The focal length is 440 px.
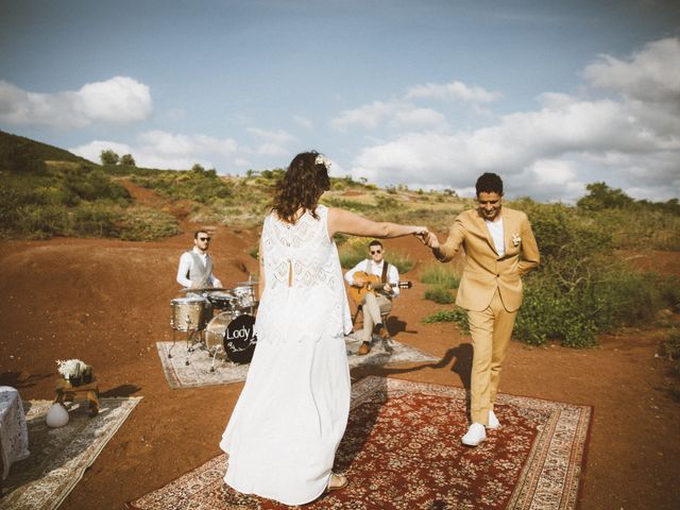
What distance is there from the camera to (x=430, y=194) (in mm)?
66312

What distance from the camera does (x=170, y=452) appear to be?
4219mm

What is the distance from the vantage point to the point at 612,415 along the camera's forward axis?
4.92 metres

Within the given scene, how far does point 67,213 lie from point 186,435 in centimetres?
1661

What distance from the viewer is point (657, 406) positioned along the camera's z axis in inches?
205

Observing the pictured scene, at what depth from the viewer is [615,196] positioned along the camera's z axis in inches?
1097

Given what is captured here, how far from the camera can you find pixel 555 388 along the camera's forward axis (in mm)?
5848

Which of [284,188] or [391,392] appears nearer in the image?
[284,188]

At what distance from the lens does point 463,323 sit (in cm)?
932

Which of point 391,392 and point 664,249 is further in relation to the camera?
point 664,249

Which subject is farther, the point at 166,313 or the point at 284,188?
the point at 166,313

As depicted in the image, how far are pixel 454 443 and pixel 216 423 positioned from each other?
2.54 m

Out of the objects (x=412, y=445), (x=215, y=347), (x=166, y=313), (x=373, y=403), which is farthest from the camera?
(x=166, y=313)

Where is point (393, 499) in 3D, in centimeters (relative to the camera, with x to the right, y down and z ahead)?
(40, 184, 332)

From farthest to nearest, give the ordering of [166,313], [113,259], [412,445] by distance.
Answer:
1. [113,259]
2. [166,313]
3. [412,445]

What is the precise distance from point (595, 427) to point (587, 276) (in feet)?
18.3

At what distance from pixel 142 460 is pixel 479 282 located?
139 inches

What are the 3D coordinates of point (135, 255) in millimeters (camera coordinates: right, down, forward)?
(-6121, 16, 13242)

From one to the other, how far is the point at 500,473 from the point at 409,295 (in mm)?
9272

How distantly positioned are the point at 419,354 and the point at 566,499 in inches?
170

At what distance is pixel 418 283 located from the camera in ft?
48.7

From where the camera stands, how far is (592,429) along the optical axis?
4.54 m

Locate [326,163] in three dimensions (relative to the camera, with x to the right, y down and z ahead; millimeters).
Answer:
(-96, -665, 3199)
